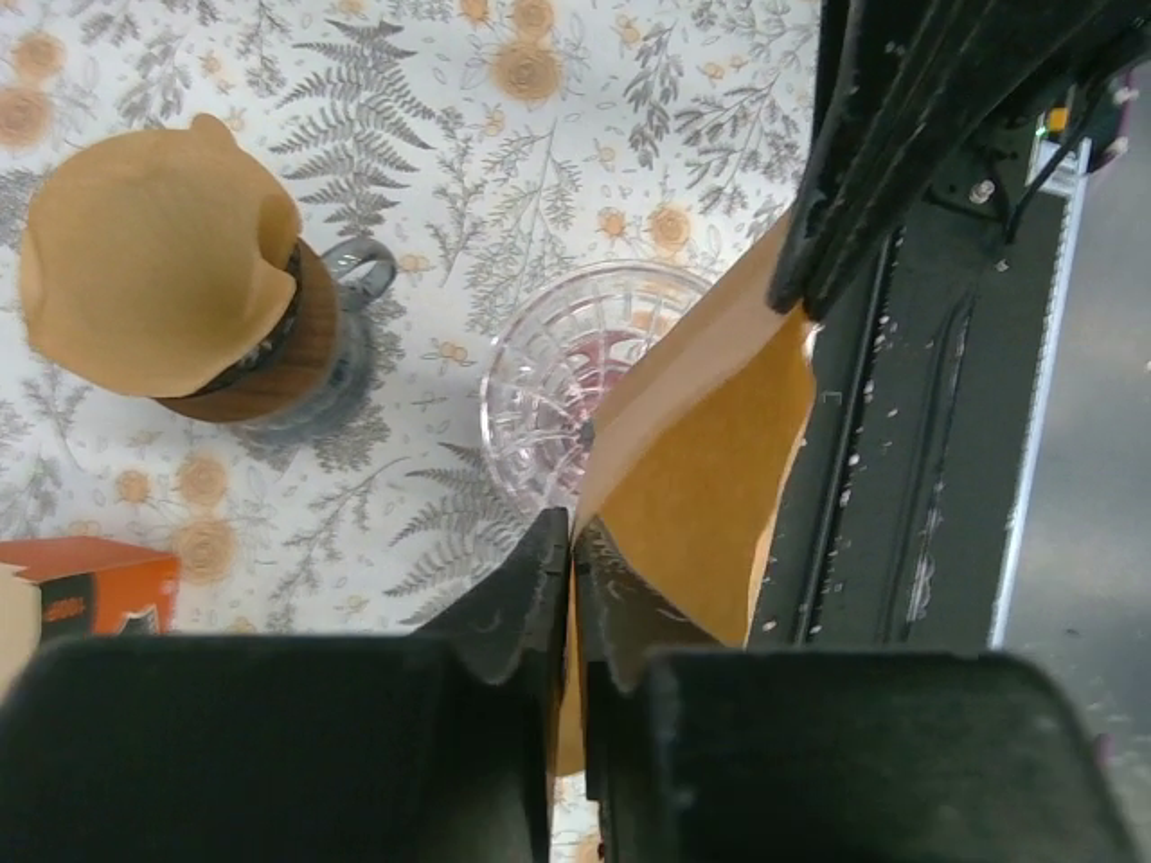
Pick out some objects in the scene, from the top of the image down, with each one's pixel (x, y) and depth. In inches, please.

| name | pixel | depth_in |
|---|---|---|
| brown coffee filter | [304, 362] | 12.8 |
| glass coffee carafe | [312, 374] | 12.8 |
| orange box | [60, 587] | 11.5 |

